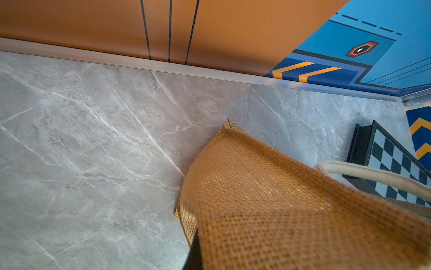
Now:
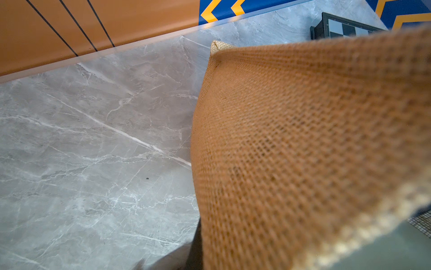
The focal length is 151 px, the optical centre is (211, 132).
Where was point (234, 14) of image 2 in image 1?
[298, 80]
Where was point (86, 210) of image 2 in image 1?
[113, 223]
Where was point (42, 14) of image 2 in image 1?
[147, 25]
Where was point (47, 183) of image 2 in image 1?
[87, 182]
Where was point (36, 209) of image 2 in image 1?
[68, 204]
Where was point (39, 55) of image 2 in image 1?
[119, 47]
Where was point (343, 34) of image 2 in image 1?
[383, 148]
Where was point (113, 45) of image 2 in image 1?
[186, 63]
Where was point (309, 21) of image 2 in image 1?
[357, 118]
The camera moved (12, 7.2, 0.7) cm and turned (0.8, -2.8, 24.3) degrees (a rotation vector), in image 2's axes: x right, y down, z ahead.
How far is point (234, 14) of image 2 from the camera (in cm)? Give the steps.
In image 1: (298, 80)
Lens distortion: small, but non-square pixels can throw off triangulation
Depth by eye ≈ 38.6 cm
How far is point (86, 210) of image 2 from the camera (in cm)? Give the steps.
In image 1: (113, 223)
Lens distortion: small, but non-square pixels can throw off triangulation
Depth by eye ≈ 23.1 cm
